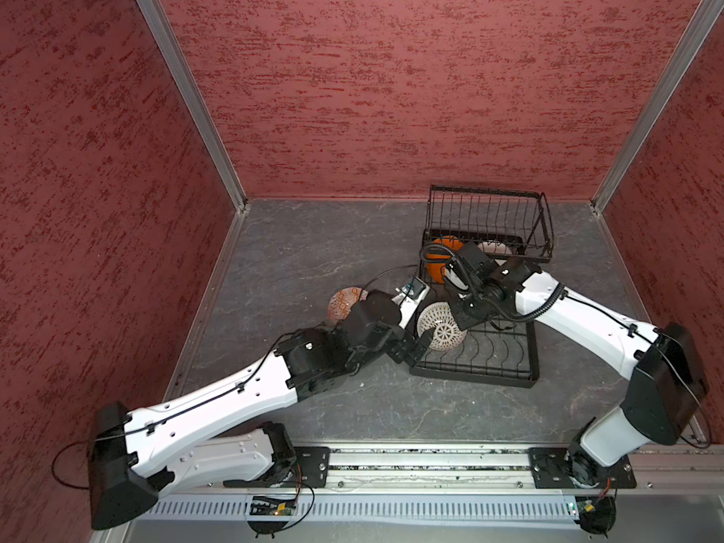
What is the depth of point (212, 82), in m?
0.96
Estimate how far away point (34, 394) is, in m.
0.57
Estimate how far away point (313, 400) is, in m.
0.84
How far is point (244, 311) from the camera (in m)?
0.98
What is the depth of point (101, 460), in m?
0.44
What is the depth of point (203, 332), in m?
0.96
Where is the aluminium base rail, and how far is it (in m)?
(355, 468), 0.763 m
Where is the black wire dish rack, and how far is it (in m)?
(503, 349), 0.906 m
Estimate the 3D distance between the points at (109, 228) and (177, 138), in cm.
32.5
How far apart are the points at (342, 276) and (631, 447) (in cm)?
73.3
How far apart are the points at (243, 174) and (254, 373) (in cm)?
86.7
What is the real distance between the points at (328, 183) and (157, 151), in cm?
48.2
